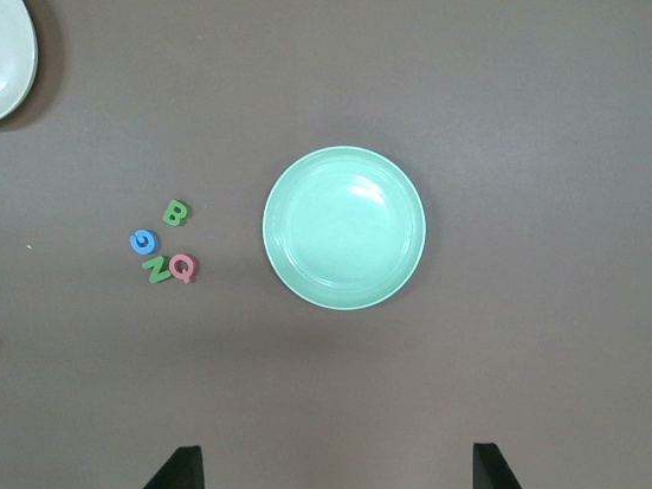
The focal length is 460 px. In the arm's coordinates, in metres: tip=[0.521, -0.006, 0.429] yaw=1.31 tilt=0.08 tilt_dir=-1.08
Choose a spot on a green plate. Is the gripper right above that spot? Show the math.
Green plate: at (342, 227)
Going straight down, the gripper lands at: (376, 275)
Offset right in the picture ≈ -0.042 m
Offset up in the picture ≈ 0.060 m
Picture right, in the arm's axes = (cos(yaw), sin(yaw)) = (cos(1.31), sin(1.31)) = (0.258, 0.966)
Picture up, in the arm's axes = (-sin(yaw), cos(yaw)) = (-0.966, 0.258)
Move = offset right × picture right + offset up × picture up = -0.042 × (0.258, 0.966) + 0.060 × (-0.966, 0.258) = (-0.069, -0.025) m
Target = tip + move = (0.521, -0.006) + (-0.069, -0.025) = (0.452, -0.031) m
Distance to move = √((-0.069)² + (-0.025)²) = 0.073 m
Lined up (within 0.02 m)? 0.073 ≥ 0.02, so no
